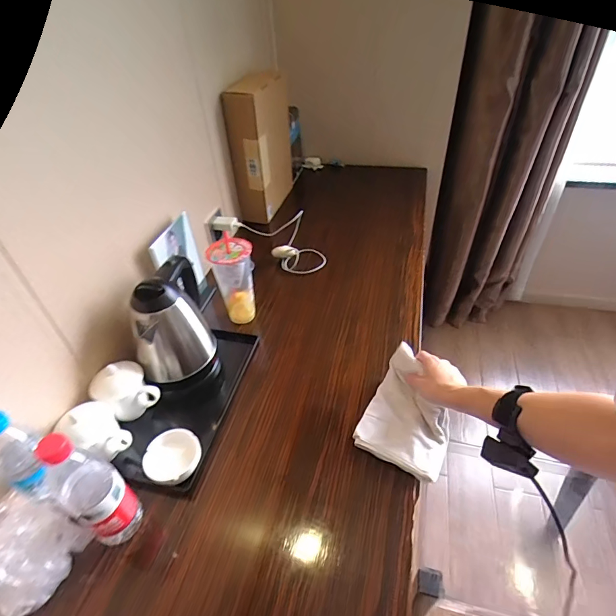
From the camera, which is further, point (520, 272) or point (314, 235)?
point (520, 272)

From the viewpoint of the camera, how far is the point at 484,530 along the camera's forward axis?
4.208 ft

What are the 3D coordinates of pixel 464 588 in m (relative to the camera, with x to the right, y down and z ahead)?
(0.450, 0.810, 1.136)

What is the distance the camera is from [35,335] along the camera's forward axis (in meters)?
0.555

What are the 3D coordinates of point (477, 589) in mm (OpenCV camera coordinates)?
(488, 811, 1135)

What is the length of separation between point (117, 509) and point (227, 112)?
89.5 cm

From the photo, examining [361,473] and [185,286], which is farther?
[185,286]

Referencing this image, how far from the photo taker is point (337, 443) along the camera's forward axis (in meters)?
0.670

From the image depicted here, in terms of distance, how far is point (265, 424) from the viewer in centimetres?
70.6

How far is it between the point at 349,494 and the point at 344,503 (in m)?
0.016

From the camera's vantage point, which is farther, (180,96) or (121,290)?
(180,96)

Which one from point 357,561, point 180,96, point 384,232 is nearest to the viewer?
point 357,561

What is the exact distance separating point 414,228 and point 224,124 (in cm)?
61.2

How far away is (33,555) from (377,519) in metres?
0.444

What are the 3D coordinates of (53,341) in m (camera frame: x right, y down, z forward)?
(-0.379, 0.050, 0.586)

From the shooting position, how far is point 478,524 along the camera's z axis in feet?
4.228

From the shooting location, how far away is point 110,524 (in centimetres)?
52.0

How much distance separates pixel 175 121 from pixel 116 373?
0.640 m

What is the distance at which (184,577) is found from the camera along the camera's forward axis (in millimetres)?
520

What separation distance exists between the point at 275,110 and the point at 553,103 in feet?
3.113

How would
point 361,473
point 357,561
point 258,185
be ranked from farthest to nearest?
point 258,185 > point 361,473 > point 357,561

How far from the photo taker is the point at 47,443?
0.430m

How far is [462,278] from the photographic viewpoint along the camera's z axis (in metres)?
1.720
